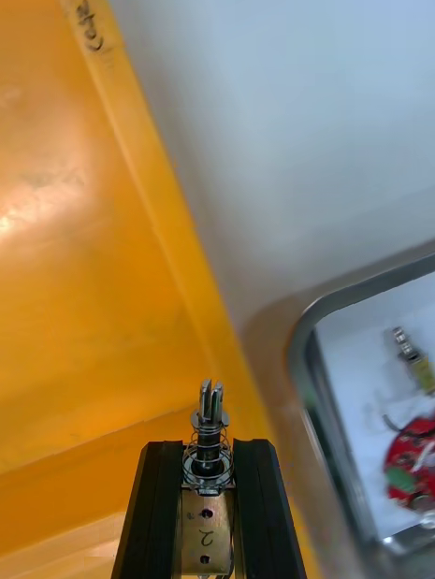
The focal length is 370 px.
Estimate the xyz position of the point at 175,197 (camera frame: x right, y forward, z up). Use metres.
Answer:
(-0.018, 0.151, 0.038)

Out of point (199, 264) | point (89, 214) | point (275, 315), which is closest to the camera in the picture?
point (199, 264)

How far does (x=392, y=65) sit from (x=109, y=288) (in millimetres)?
212

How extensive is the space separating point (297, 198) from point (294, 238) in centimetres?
2.5

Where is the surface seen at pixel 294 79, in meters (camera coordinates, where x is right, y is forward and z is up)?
(0.044, 0.205, 0.120)

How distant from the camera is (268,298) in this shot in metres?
0.24

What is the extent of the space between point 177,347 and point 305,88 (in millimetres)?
175

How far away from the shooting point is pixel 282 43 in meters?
0.20

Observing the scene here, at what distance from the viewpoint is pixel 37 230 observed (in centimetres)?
21.2

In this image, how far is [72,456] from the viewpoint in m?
0.25

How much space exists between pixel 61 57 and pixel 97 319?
149 millimetres

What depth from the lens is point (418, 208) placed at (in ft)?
0.77

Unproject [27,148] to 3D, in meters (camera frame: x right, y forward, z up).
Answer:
(-0.106, 0.199, 0.079)

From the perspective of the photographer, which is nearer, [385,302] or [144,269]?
[144,269]

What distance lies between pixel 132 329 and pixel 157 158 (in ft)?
0.40

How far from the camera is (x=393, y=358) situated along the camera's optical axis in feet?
0.85

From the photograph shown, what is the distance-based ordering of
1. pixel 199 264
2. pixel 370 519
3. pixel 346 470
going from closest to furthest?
pixel 199 264, pixel 346 470, pixel 370 519

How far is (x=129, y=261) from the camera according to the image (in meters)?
0.22

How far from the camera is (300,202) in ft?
0.74

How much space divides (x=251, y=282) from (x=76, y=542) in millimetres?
174

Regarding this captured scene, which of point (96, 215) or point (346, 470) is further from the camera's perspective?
point (346, 470)

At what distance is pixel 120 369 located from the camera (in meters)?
0.24

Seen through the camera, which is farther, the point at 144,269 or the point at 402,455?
the point at 402,455
